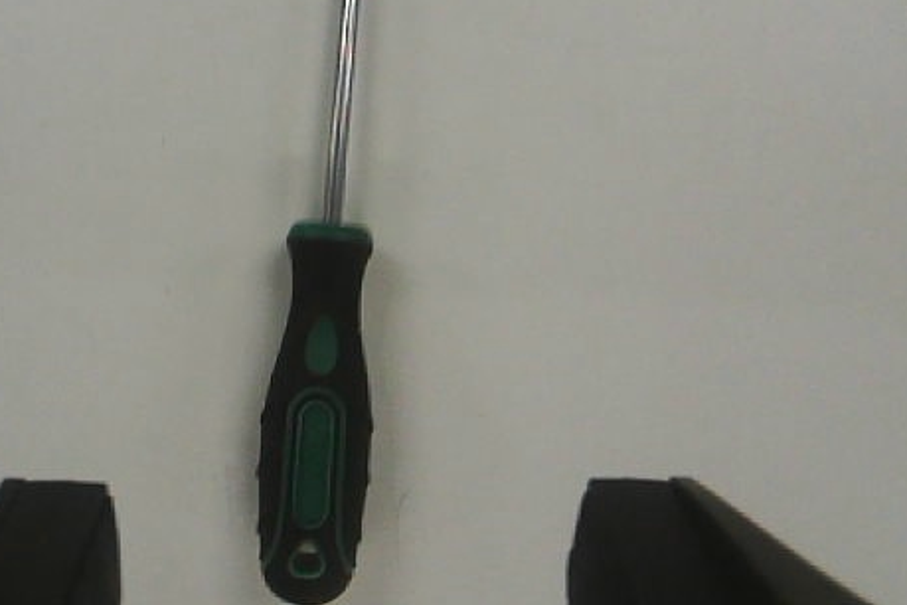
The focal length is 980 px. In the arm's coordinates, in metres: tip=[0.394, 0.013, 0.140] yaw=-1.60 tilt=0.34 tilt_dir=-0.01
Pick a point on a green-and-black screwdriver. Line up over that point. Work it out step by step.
Green-and-black screwdriver: at (315, 422)
Spot straight below the gripper: (342, 382)
Gap right in the image ≈ -0.008 m
Gap up in the image ≈ -0.011 m
Image right, in the arm's axes = (cos(yaw), sin(yaw)) = (cos(-1.60), sin(-1.60)) = (-0.029, -1.000)
Image up, in the arm's axes = (-sin(yaw), cos(yaw)) = (1.000, -0.029)
Move = gap right · image right + gap up · image up = -0.008 · (-0.029, -1.000) + (-0.011) · (1.000, -0.029) = (-0.011, 0.008) m
Target = tip + move = (0.394, 0.013) + (-0.011, 0.008) = (0.383, 0.021) m
Distance to move = √((-0.011)² + 0.008²) = 0.014 m
Already lined up (within 0.02 m)? 0.014 < 0.02, so yes
